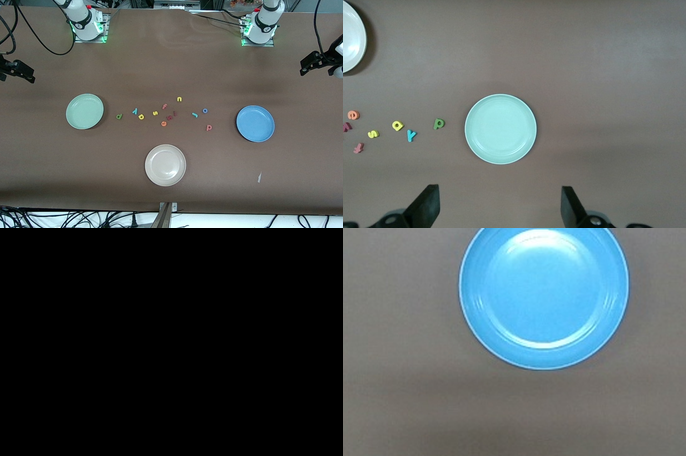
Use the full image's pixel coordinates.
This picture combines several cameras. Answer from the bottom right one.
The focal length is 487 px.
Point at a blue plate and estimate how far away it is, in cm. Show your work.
Location: (544, 283)
Edges: (458, 285), (629, 285)
Size in the image = 629 − 458 = 171 px
Actual size ≈ 19.8 cm
Distance = focal length × actual size ÷ size in the image = 487 × 19.8 ÷ 171 = 56.4 cm
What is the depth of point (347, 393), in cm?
60.6
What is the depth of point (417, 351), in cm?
60.0
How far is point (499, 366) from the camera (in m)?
0.601
